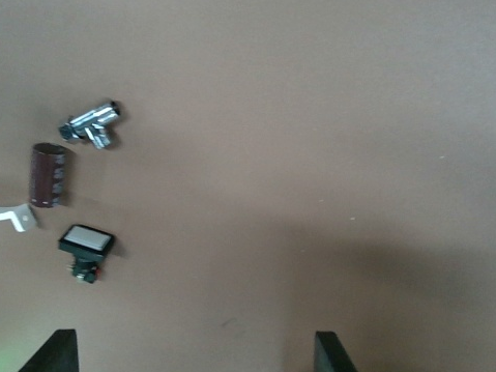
(1) Can you estimate how long the dark brown cylinder located at column 48, row 173 is (cm)? A rough figure will do. Just the number.
Solution: 7
(2) I want to know how far the dark brown cylinder located at column 48, row 173 is from the camera. Measure in cm. A rough figure will do. Just the number.
Solution: 40
(3) What's the distance between the silver fitting located at column 92, row 125 and the dark brown cylinder located at column 48, row 173 (cm)? A rough figure will do. Just the number.
Solution: 7
